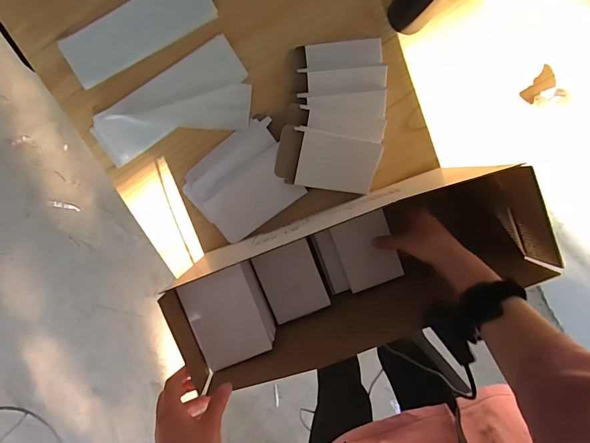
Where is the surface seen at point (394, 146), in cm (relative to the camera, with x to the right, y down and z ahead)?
(17.7, -13.3, 66.5)

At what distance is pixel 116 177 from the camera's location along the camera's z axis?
648mm

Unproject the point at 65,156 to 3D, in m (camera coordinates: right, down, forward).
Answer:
(-0.713, -0.202, 1.166)

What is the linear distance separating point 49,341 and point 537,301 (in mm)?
1599

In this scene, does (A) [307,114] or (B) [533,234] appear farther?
(A) [307,114]

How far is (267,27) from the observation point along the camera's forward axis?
2.058 ft

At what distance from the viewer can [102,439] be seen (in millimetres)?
1296

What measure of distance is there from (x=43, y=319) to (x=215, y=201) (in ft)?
3.144

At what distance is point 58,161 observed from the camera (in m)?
1.172

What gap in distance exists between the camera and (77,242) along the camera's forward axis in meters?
1.184

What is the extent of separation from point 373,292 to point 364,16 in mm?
461

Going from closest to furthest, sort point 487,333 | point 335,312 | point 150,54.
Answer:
point 487,333 < point 335,312 < point 150,54

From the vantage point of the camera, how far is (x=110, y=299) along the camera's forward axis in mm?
1234

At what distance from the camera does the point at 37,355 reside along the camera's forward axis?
1.228 metres

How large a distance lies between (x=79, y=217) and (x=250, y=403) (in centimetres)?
82.8

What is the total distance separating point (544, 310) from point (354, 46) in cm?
114.5

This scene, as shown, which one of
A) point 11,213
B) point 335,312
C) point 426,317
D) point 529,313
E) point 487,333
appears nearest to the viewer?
point 529,313

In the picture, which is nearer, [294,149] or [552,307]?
[294,149]

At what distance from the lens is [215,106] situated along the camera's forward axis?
0.642 metres

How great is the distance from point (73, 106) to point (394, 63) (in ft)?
1.795

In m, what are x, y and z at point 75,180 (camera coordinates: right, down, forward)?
(-0.688, -0.128, 1.173)

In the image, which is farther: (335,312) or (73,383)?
(73,383)

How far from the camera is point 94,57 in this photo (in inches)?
24.62
